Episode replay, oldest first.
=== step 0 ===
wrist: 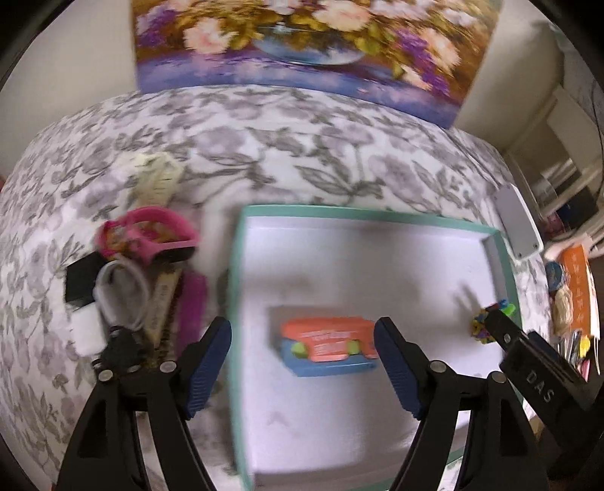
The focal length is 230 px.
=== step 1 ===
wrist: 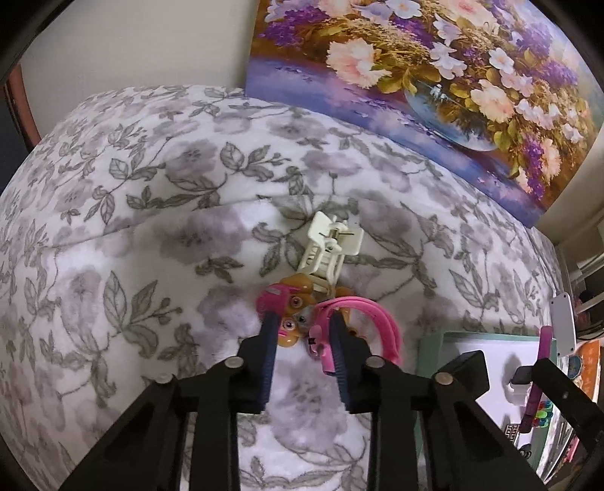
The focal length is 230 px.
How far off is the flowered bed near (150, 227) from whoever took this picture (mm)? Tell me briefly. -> It's 165 millimetres away.
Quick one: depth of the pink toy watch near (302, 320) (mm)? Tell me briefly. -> It's about 137 millimetres away.
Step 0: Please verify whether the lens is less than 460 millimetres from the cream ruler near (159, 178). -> Yes.
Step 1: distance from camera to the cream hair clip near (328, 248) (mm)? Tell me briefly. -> 152 millimetres.
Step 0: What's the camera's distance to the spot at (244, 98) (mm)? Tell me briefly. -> Approximately 277 millimetres.
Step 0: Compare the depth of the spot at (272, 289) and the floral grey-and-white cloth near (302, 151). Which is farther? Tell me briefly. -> The floral grey-and-white cloth near (302, 151) is deeper.
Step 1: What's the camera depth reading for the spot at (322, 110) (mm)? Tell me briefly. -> Estimated at 292 millimetres.
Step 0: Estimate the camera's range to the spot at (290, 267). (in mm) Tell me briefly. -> It's about 189 millimetres away.
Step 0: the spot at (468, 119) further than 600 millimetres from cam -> No.
